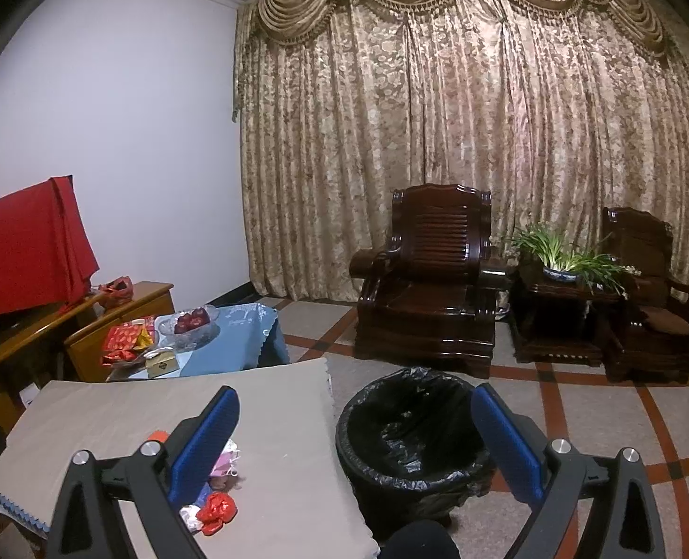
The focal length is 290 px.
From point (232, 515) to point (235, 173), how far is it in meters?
2.83

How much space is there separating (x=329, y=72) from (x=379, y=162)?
1.00 metres

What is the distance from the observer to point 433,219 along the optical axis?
1913mm

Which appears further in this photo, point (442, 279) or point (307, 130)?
point (307, 130)

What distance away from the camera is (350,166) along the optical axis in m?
2.24

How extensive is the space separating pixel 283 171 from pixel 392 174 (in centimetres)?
99.9

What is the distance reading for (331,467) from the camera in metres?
0.46

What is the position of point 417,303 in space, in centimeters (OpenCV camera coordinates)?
(39.8, 13.2, 154.9)

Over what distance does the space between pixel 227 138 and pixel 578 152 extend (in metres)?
3.01

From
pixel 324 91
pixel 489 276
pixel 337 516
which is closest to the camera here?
pixel 337 516

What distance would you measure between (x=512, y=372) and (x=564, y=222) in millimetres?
1150

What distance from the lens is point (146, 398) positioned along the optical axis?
0.66 metres

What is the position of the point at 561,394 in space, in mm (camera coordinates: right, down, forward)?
(1129, 577, 1098)

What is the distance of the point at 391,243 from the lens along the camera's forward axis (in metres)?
1.99

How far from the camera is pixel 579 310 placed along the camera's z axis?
4.702 ft

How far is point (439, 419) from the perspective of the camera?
2.005 feet

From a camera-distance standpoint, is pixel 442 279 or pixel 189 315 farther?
pixel 442 279

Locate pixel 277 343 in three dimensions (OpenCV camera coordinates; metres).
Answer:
(-0.335, 0.314, 1.378)

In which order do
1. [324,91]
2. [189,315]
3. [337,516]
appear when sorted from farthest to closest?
[324,91], [189,315], [337,516]

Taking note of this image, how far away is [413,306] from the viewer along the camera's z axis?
4.980 ft

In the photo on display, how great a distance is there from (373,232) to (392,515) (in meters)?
2.10

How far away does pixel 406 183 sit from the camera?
6.722 feet

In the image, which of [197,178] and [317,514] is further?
[197,178]
